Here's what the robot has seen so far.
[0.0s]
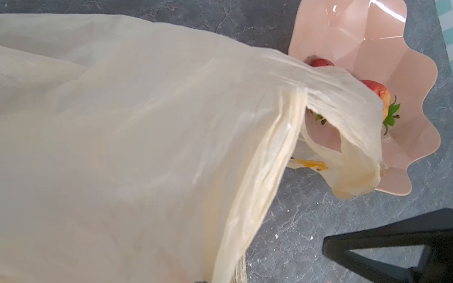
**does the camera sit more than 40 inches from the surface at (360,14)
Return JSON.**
{"result": false}

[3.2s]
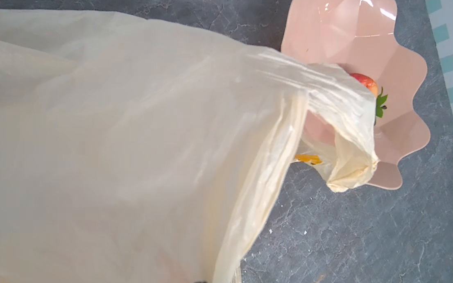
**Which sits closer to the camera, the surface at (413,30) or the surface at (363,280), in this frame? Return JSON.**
{"result": "surface at (363,280)"}

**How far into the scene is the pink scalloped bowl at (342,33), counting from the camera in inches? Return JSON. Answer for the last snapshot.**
{"result_in": 15.9}

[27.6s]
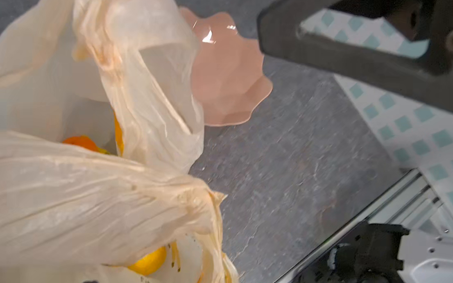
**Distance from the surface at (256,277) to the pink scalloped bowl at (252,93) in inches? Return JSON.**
{"result_in": 12.7}

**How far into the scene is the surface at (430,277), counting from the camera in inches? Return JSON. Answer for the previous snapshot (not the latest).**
{"result_in": 18.4}

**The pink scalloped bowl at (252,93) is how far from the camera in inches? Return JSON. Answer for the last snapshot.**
{"result_in": 22.2}

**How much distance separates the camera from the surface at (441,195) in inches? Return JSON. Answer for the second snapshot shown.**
{"result_in": 20.4}

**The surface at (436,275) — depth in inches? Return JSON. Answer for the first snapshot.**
{"result_in": 7.3}

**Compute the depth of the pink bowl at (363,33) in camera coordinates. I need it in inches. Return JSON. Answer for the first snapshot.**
{"result_in": 15.9}

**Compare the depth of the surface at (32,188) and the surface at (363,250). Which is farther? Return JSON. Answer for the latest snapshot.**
{"result": "surface at (363,250)"}

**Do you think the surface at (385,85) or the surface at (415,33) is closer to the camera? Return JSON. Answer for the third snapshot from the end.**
{"result": "surface at (385,85)"}

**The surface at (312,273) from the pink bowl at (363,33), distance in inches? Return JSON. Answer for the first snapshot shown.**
{"result_in": 12.3}

